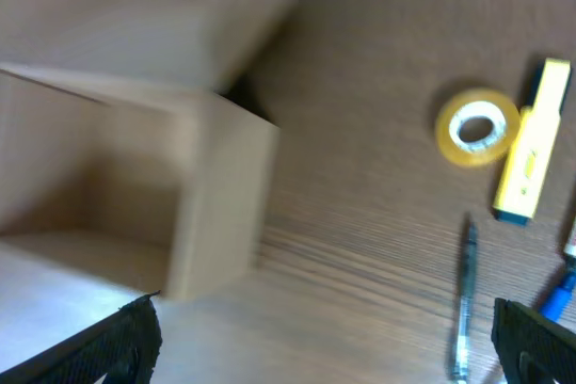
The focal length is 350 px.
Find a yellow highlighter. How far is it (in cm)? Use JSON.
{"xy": [518, 192], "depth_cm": 24.6}
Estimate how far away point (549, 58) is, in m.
0.253
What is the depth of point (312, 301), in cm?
29.9
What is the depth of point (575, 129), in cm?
24.9
